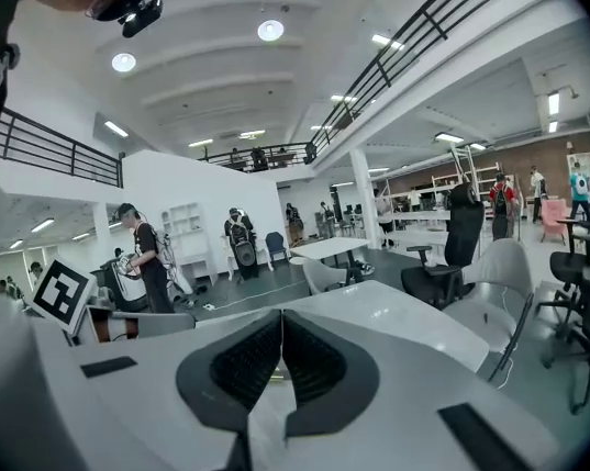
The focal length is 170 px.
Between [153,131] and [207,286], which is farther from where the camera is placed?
[153,131]

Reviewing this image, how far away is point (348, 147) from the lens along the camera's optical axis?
3652 mm

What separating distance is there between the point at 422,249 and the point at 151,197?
16.995 feet

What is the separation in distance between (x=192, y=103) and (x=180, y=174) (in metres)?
3.941

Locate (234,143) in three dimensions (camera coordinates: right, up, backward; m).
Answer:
(-3.274, 5.105, -8.030)

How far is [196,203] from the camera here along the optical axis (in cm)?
351.7

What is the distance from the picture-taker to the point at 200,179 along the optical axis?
3.517m

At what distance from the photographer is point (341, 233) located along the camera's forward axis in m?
7.319

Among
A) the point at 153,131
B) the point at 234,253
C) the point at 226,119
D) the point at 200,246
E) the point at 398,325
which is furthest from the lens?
the point at 226,119

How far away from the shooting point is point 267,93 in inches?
211.65

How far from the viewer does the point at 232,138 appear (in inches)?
303.13

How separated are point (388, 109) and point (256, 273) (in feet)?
13.568

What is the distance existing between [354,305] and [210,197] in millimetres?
3941

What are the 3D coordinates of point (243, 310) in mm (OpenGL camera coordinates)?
(-734, -1090, -2220)

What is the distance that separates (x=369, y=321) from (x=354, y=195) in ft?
25.173

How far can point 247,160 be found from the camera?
18.246ft

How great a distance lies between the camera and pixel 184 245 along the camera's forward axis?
3.537m

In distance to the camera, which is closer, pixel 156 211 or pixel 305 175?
pixel 156 211

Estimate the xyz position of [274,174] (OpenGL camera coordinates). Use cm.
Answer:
(-71.8, 216.8, -557.4)

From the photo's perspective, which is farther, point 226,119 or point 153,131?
point 226,119

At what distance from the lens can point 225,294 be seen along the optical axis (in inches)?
110.51

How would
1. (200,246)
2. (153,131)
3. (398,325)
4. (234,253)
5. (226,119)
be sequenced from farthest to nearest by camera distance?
(226,119) → (153,131) → (200,246) → (234,253) → (398,325)

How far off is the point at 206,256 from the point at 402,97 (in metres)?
4.794
